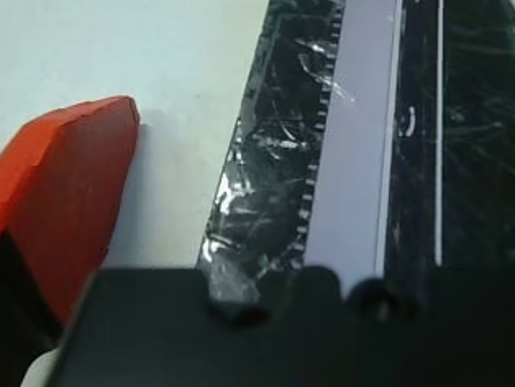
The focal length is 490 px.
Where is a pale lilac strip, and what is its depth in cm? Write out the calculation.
Position in the image: (361, 113)
Endpoints: (325, 124), (392, 129)
Size in the image = sqrt((392 - 325)^2 + (129 - 124)^2) = 67 px
True size ≈ 1.3 cm
Distance from the camera = focal length * true size / size in the image = 490 * 1.3 / 67 = 9.5 cm
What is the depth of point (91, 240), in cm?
9.3
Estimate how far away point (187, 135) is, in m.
0.11
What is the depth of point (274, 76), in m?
0.10
